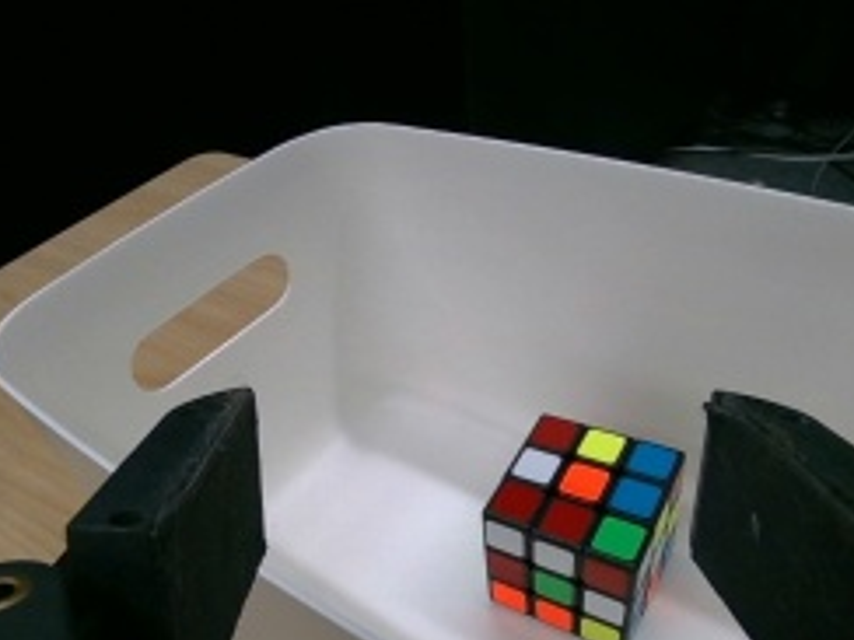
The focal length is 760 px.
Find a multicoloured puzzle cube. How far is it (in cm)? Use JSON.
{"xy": [582, 505], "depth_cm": 26.4}
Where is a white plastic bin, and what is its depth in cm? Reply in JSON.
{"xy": [526, 281], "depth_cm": 31.0}
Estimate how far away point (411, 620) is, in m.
0.309
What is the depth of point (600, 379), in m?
0.316
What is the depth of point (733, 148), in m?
1.841
